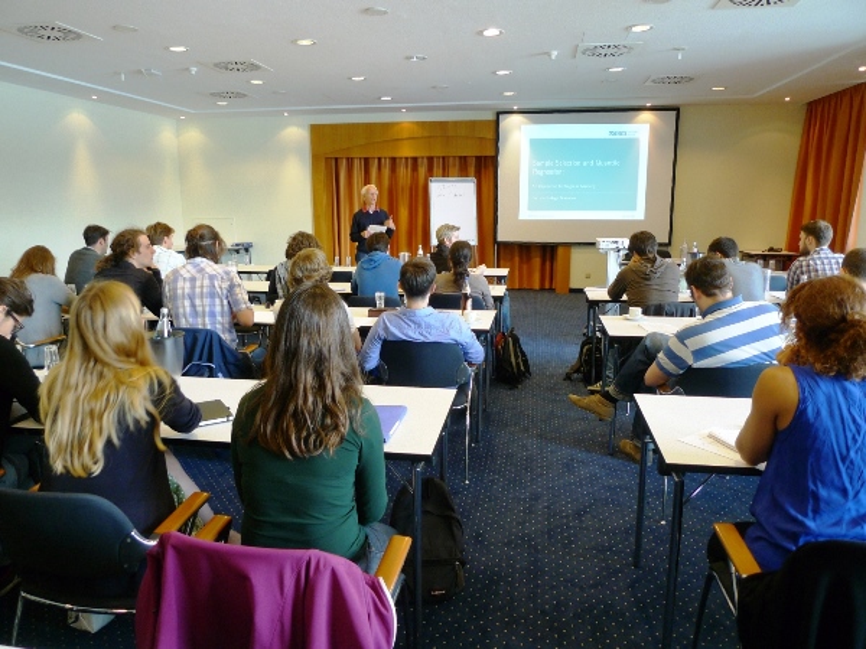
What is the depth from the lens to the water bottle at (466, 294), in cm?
409.6
